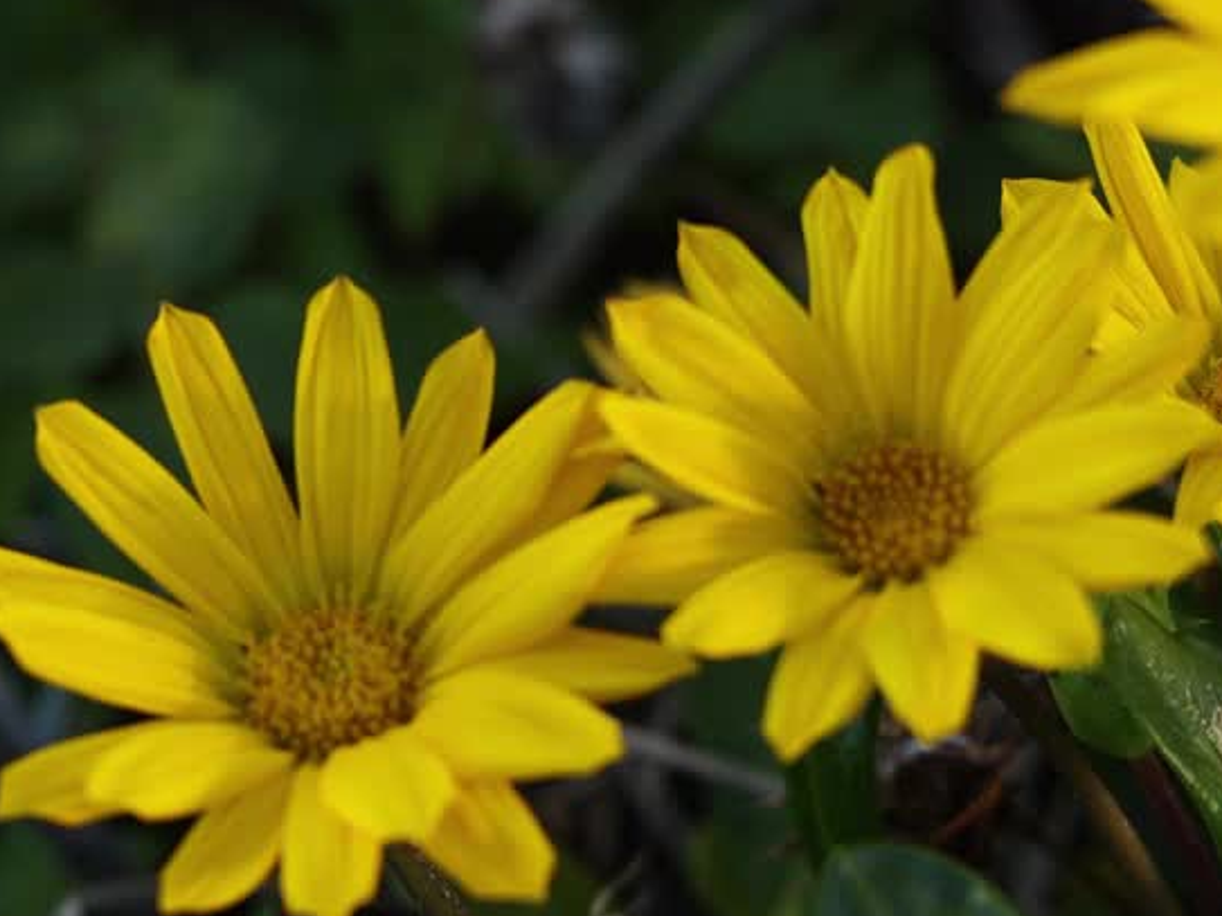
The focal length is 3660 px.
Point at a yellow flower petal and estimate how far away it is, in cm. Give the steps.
Pixel: (345, 435)
Edge pixels: (343, 280), (349, 588)
Span in pixels = sqrt((349 - 343)^2 + (588 - 280)^2) = 308 px
True span ≈ 2.9 cm
Distance from the camera = focal length * true span / span in pixels = 3660 * 2.9 / 308 = 34.5 cm
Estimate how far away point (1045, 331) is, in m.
0.32
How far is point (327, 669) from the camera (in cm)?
33.0
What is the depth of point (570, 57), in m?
0.59
